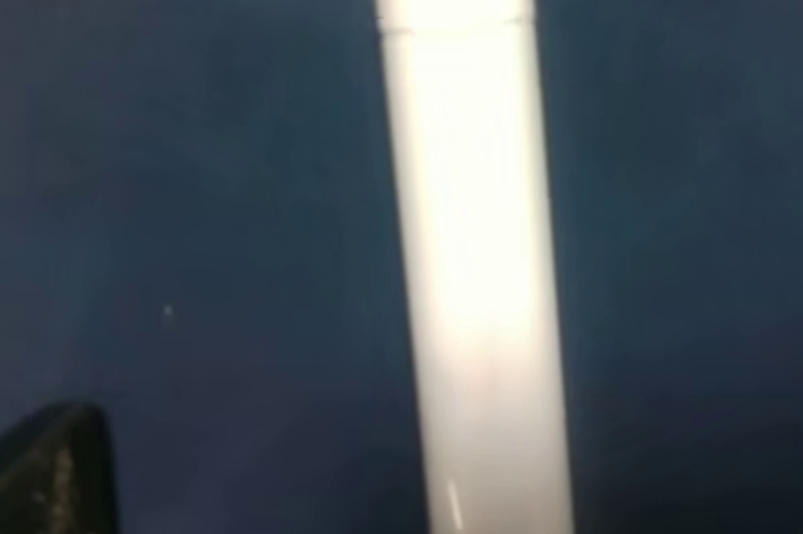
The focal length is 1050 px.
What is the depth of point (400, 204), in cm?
11.8
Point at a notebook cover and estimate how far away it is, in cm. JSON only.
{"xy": [760, 102], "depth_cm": 12.4}
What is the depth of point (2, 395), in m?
0.12
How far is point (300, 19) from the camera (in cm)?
11.7
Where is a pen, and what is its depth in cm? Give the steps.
Pixel: (459, 188)
Endpoints: (396, 176), (546, 164)
Span in pixels = sqrt((546 - 396)^2 + (176 - 164)^2) = 150 px
Physical span: about 1.7 cm
Distance = focal length * physical span / span in pixels = 1050 * 1.7 / 150 = 11.9 cm
